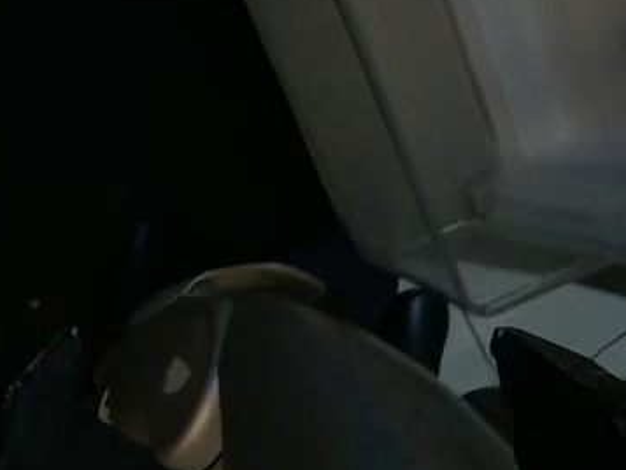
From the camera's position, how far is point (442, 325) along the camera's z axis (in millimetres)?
706

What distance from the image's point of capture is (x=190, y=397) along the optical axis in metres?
0.28

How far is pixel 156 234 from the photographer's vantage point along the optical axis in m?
0.58

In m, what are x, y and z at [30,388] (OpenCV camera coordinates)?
(-0.036, 0.020, 0.086)

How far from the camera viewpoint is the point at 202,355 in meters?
0.29

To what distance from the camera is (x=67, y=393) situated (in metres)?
0.10

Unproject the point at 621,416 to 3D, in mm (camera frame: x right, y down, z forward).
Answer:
(35, 21, 84)

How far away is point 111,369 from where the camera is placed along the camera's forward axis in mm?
363

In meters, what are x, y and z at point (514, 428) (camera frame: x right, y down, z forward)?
(0.030, 0.030, 0.109)

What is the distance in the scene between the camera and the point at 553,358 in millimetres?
101

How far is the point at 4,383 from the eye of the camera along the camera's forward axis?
0.08 metres

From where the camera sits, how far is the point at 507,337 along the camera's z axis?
11.5 centimetres
